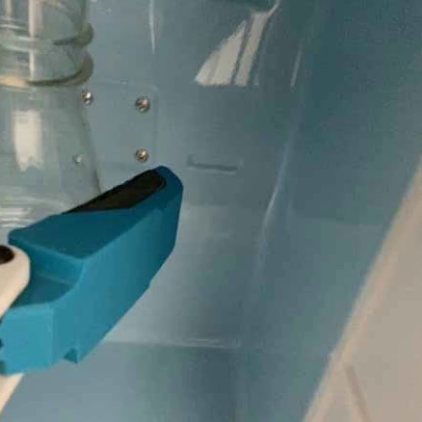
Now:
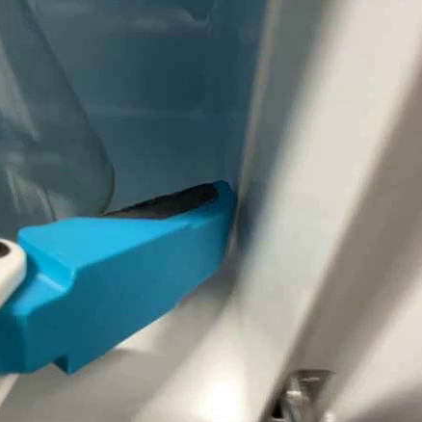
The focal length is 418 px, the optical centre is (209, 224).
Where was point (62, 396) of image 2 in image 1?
out of view
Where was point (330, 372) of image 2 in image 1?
out of view
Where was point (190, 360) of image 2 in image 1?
out of view
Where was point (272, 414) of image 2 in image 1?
out of view
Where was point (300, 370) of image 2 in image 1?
out of view
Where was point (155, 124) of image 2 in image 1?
[193, 354]
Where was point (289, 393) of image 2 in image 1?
out of view
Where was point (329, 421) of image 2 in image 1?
out of view
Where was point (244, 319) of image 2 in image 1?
out of view
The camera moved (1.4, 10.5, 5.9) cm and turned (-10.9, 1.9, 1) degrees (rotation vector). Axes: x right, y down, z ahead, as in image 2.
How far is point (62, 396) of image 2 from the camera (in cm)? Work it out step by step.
In image 1: out of view, so can't triangulate
Depth: about 15.6 cm
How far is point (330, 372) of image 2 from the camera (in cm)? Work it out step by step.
In image 1: out of view, so can't triangulate
Depth: about 11.5 cm
